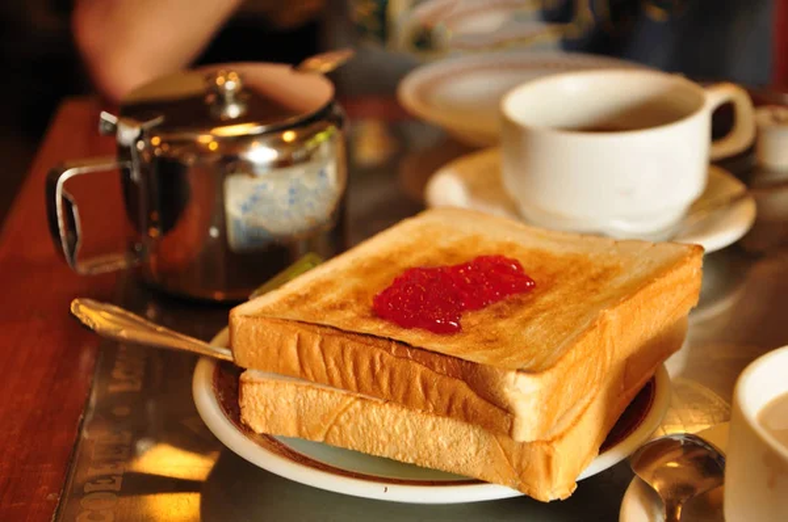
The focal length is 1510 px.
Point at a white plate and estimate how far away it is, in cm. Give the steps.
Pixel: (381, 468)
Edges: (208, 425), (629, 453)
Size in pixels = sqrt((629 - 208)^2 + (453 - 425)^2) = 422 px
Physical size ≈ 13.7 cm
Depth = focal length * physical size / size in pixels = 1510 * 13.7 / 422 = 49.0 cm
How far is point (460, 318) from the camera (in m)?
0.508
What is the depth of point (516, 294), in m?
0.526
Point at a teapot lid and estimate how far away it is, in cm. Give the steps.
Pixel: (229, 100)
Edges: (121, 108), (331, 92)
Size in pixels = sqrt((331 - 121)^2 + (108 - 92)^2) = 211 px
Physical size ≈ 8.5 cm
Depth = focal length * physical size / size in pixels = 1510 * 8.5 / 211 = 60.8 cm
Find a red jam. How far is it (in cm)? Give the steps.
Pixel: (449, 293)
Edges: (374, 311), (524, 273)
Size in pixels = sqrt((524 - 374)^2 + (311 - 273)^2) = 155 px
Physical size ≈ 5.3 cm
Depth = focal length * physical size / size in pixels = 1510 * 5.3 / 155 = 51.6 cm
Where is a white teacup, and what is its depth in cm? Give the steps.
Pixel: (613, 148)
Edges: (503, 164), (753, 127)
Size in pixels = sqrt((753 - 503)^2 + (164 - 127)^2) = 253 px
Physical size ≈ 10.7 cm
Depth = focal length * physical size / size in pixels = 1510 * 10.7 / 253 = 63.9 cm
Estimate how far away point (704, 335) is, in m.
0.592
